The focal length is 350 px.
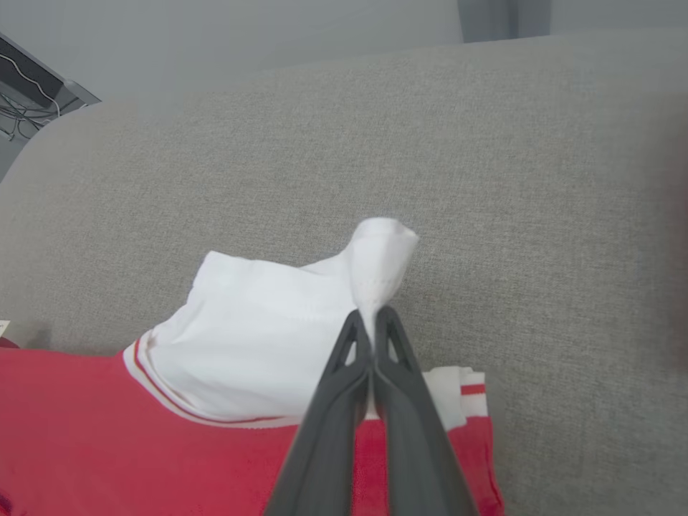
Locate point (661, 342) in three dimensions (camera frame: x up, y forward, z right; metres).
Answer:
(-0.034, 0.132, 0.128)

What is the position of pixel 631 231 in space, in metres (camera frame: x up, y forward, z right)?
(0.012, 0.152, 0.132)

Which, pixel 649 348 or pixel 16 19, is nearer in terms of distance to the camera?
pixel 649 348

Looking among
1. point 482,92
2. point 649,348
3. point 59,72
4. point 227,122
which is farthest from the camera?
point 59,72

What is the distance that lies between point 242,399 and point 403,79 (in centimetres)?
23.3

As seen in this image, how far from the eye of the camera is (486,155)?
197mm

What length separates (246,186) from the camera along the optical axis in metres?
0.262

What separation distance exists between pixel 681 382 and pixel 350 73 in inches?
11.04

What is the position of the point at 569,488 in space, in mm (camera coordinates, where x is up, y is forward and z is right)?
(-89, 128, 87)

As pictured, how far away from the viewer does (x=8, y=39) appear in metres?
0.771

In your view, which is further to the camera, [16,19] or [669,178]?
[16,19]

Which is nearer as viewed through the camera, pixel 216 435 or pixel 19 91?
pixel 216 435

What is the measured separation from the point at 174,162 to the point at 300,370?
0.267 m

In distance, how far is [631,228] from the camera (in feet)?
0.500

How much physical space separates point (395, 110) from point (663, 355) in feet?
0.659

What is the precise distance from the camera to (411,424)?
0.063 meters

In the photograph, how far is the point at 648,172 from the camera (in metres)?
0.160

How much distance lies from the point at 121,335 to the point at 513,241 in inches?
10.33

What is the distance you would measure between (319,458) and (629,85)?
0.247 m

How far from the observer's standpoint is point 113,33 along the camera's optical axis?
67.9 cm

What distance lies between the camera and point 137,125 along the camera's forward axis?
15.10 inches

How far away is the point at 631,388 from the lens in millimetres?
131

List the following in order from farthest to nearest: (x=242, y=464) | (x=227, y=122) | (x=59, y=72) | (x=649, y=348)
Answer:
(x=59, y=72) > (x=227, y=122) > (x=242, y=464) > (x=649, y=348)
